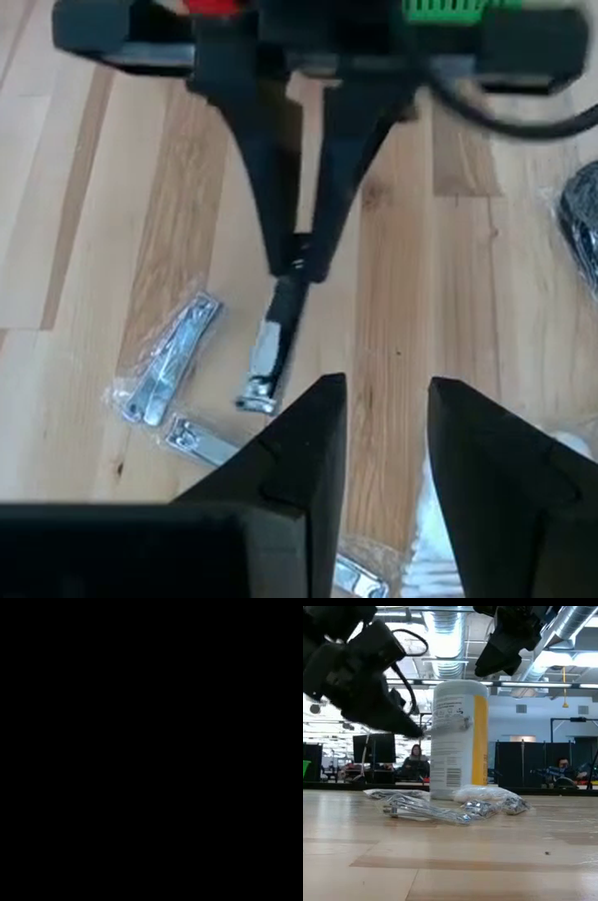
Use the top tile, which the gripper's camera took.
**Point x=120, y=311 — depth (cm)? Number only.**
32.3

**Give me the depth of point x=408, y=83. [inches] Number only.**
6.7

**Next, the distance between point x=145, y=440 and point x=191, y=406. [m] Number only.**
0.030

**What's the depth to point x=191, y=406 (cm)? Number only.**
29.7

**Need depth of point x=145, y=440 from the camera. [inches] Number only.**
11.6

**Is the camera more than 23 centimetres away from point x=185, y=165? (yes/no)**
yes

